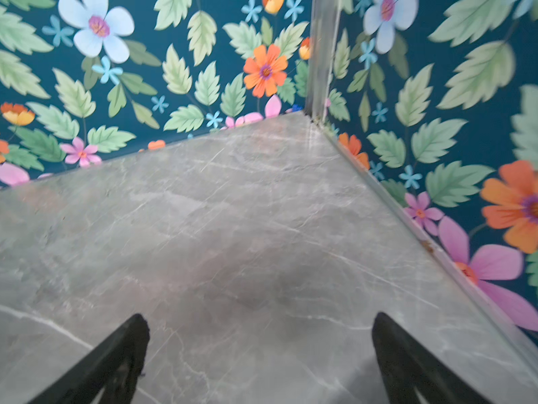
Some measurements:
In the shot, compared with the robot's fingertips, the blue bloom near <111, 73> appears higher.
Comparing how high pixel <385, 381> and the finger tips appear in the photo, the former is lower.
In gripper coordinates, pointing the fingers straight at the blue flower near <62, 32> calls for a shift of 26 centimeters to the left and 14 centimeters up.
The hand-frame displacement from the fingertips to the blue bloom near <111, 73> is 22 centimeters to the left, 9 centimeters up and 33 centimeters forward.
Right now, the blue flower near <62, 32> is 42 centimeters from the gripper tips.
